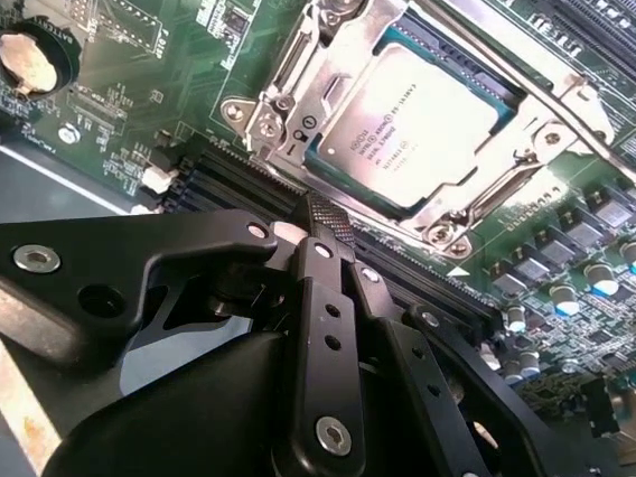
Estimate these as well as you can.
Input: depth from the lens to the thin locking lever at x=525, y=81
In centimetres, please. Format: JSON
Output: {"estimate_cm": 12.0}
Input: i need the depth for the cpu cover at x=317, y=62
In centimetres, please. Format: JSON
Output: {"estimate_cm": 12.3}
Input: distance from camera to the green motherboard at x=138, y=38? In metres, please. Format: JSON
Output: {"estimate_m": 0.135}
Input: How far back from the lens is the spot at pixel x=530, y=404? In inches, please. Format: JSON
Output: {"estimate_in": 8.8}
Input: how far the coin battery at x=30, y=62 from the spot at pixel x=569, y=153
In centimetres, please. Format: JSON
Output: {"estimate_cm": 17.2}
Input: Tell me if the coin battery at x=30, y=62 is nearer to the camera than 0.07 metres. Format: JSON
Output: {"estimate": false}
